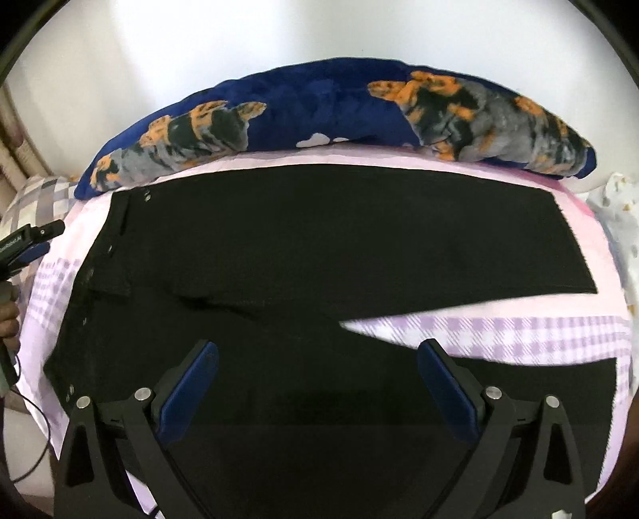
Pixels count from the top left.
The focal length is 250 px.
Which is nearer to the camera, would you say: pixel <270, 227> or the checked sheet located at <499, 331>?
The checked sheet located at <499, 331>
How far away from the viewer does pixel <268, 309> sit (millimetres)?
202 millimetres
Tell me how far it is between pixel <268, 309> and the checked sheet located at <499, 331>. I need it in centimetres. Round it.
21 centimetres
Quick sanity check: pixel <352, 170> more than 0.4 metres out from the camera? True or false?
False
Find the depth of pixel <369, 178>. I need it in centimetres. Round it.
28 centimetres
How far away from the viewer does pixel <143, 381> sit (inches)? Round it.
7 inches
